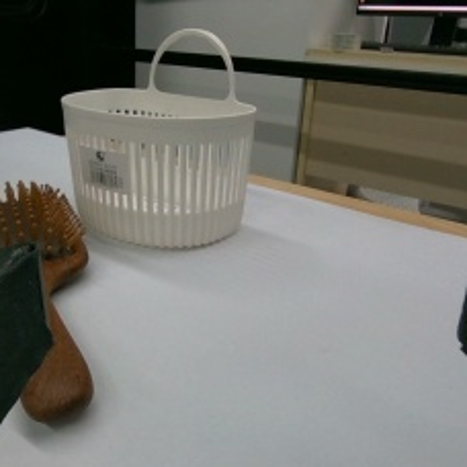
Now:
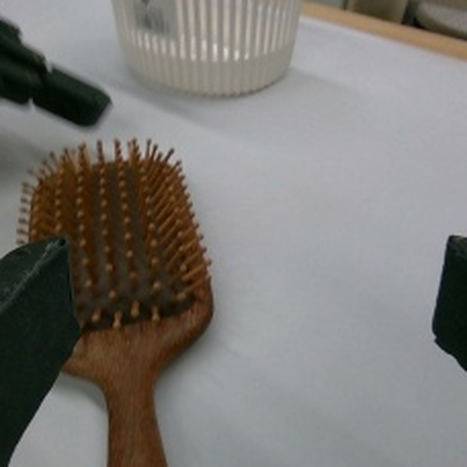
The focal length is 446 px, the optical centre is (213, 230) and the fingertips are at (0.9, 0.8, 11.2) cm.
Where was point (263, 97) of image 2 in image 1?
[214, 249]
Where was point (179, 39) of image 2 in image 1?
[131, 195]
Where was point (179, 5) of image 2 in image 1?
[132, 168]
